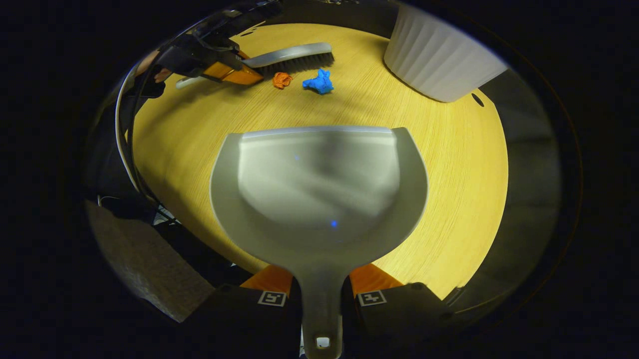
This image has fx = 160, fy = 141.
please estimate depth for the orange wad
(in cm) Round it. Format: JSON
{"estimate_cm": 20}
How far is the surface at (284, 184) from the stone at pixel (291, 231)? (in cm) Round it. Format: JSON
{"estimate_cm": null}
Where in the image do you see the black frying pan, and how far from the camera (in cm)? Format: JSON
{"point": null, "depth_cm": null}
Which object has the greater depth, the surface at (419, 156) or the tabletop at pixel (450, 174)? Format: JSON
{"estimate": "tabletop at pixel (450, 174)"}
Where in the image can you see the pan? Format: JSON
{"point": [319, 194]}
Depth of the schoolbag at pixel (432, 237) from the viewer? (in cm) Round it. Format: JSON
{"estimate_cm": null}
